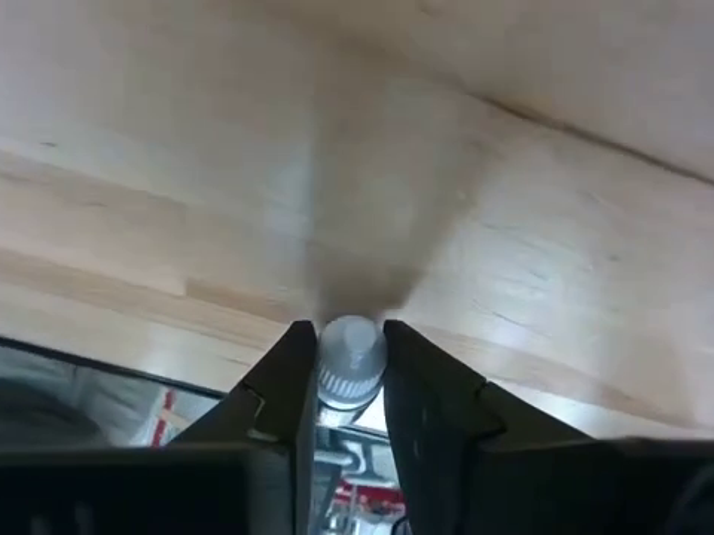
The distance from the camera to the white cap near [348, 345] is 4 inches.
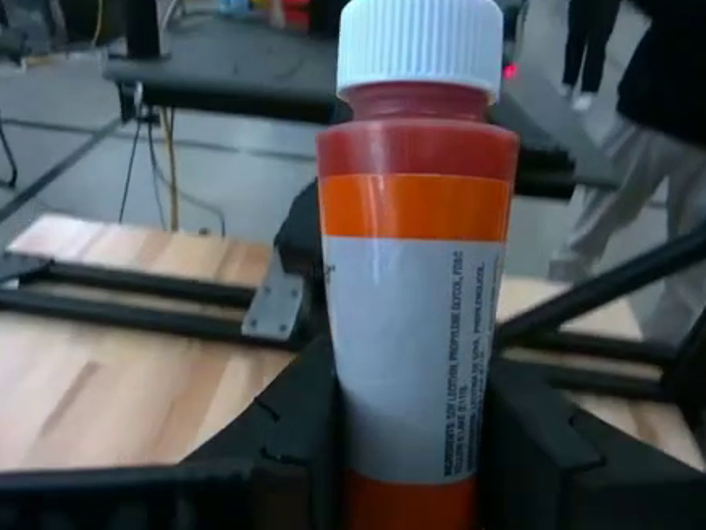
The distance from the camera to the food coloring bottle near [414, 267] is 3 inches.
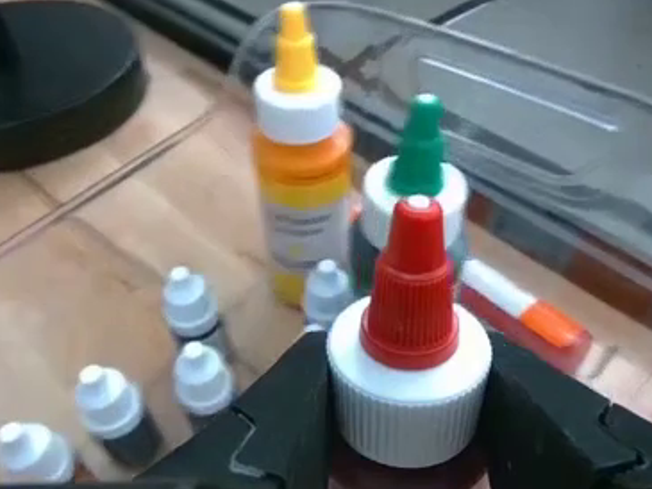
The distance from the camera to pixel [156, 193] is 12 inches.
